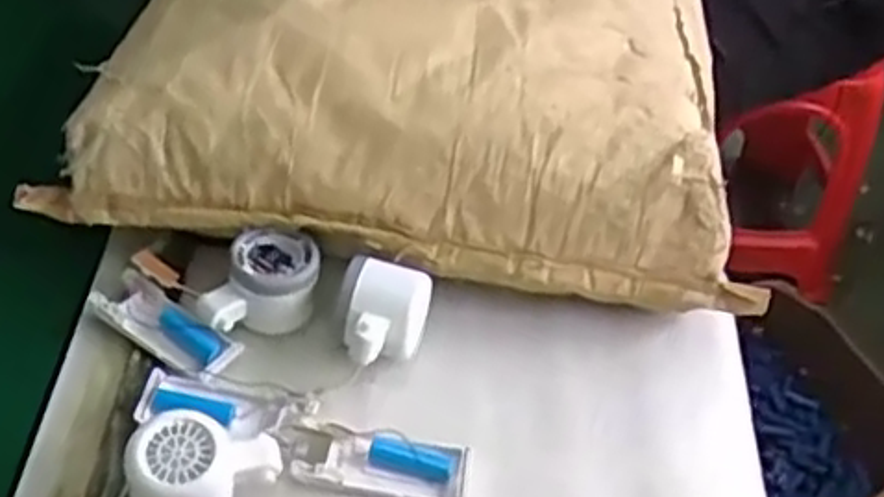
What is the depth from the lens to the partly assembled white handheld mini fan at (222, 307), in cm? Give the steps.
Edges: (89, 309), (320, 259)
True span across the line of sight ~ 15.7 cm
Apparent span = sqrt((320 - 89)**2 + (309 - 259)**2) = 236 px
Focal length ~ 1080 px
Depth = focal length * true span / apparent span = 1080 * 15.7 / 236 = 71.8 cm
